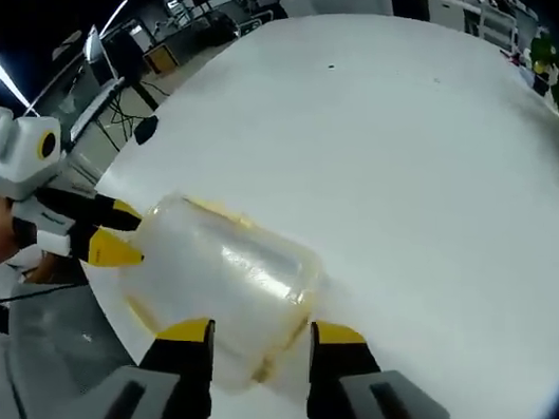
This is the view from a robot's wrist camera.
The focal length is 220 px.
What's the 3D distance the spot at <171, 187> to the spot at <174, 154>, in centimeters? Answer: 8.4 cm.
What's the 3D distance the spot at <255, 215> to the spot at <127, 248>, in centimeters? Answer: 14.0 cm.
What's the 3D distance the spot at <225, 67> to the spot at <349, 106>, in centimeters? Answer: 44.1 cm.
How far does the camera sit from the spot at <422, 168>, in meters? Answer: 0.212 m.
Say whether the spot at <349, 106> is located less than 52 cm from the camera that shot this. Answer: Yes.
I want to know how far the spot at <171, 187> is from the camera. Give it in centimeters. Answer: 32.4 cm.
